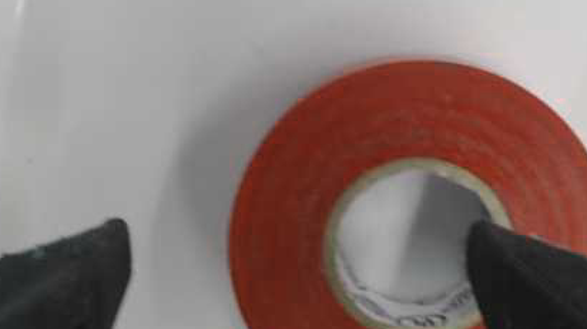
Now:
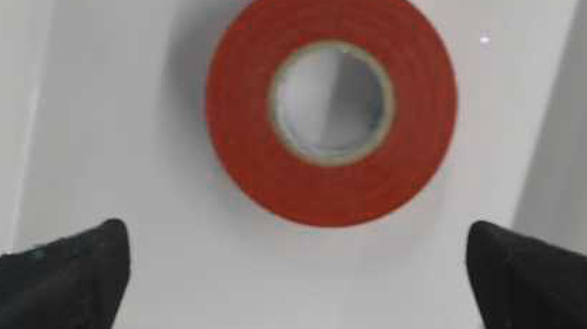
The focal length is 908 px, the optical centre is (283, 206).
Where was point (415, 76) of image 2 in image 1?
[547, 215]
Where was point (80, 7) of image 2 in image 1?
[47, 86]
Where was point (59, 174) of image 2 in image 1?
hidden
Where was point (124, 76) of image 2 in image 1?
[109, 185]
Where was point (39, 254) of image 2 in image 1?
on the gripper
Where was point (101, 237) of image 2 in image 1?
on the gripper
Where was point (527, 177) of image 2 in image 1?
out of view
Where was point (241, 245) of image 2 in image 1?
out of view
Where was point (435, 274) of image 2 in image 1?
out of view
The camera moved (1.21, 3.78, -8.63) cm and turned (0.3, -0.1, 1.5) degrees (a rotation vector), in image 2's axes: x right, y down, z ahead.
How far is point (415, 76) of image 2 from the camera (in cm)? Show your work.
In image 1: (547, 215)
Lens distortion: small
Without the rotation = (547, 215) rotated by (-0.3, 0.1, -1.5) degrees = (549, 213)
Disparity in y = 213 - 76 = 137 px
Pixels from centre = 213 - 206 = 7 px
Depth = (focal length · move down - pixels from centre · move ahead) / disparity = (908 · 3.78 - 7 · (-8.63)) / 137 = (3432.24 - (-60.41)) / 137 = 3492.65 / 137 = 25.5 cm
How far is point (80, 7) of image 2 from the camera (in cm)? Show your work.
In image 1: (47, 86)
Lens distortion: small
Without the rotation = (47, 86) rotated by (-0.3, 0.1, -1.5) degrees = (46, 97)
Disparity in y = 97 - 7 = 90 px
Pixels from centre = 97 - 206 = -109 px
Depth = (focal length · move down - pixels from centre · move ahead) / disparity = (908 · 3.78 - (-109) · (-8.63)) / 90 = (3432.24 - 940.67) / 90 = 2491.57 / 90 = 27.7 cm
